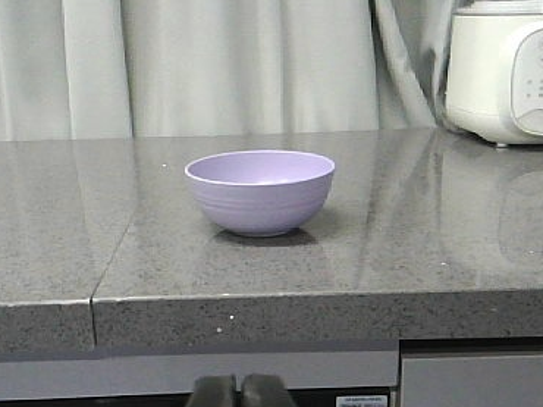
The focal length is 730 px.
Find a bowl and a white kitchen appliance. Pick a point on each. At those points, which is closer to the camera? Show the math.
Bowl: pixel (256, 193), depth ≈ 59.3 cm
White kitchen appliance: pixel (542, 19), depth ≈ 88.2 cm
Comparison: 59.3 < 88.2
Closer: bowl
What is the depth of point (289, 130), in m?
1.141
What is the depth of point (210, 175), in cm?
69.1
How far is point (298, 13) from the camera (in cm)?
109.9
